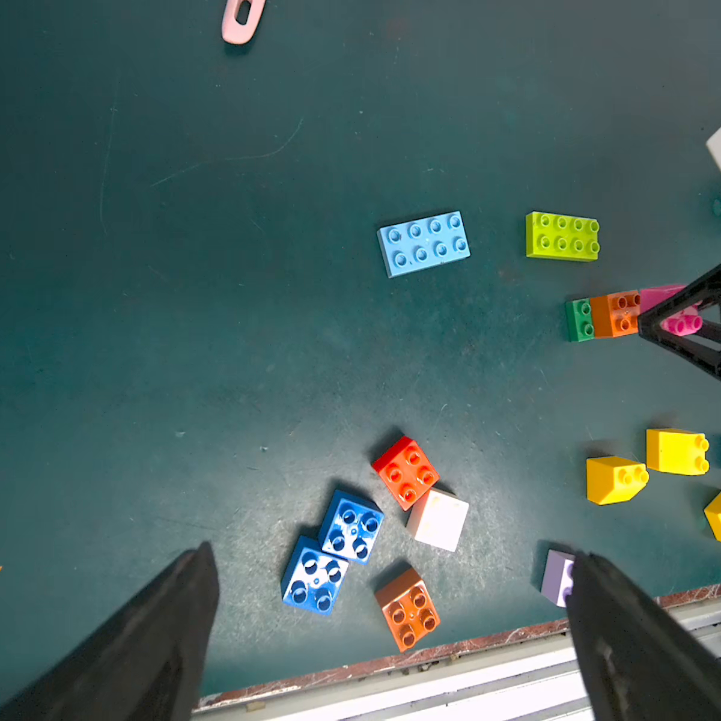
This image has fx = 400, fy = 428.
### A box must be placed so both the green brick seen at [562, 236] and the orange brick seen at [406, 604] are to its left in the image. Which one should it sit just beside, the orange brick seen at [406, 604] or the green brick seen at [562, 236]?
The green brick

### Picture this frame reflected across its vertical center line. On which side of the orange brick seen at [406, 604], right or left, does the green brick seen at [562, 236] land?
Left

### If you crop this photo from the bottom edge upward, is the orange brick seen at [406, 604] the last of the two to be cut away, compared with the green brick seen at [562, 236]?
No

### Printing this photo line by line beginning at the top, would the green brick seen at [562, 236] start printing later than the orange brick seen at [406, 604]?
No

